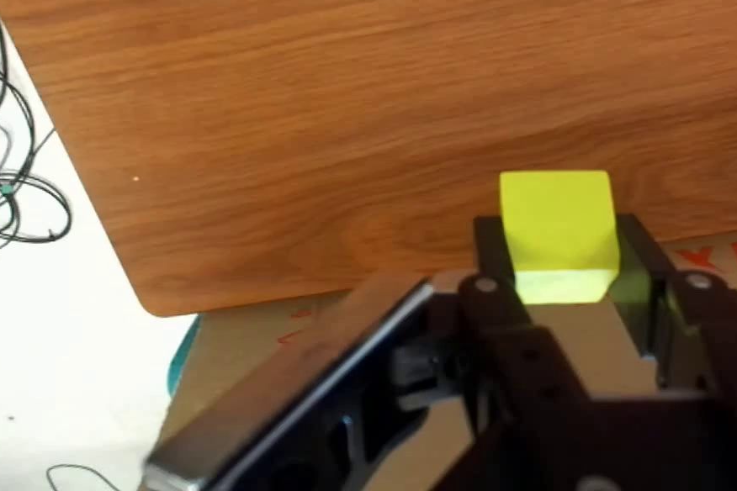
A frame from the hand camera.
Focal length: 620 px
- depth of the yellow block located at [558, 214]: 16.7 cm
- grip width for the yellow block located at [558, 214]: 2.9 cm
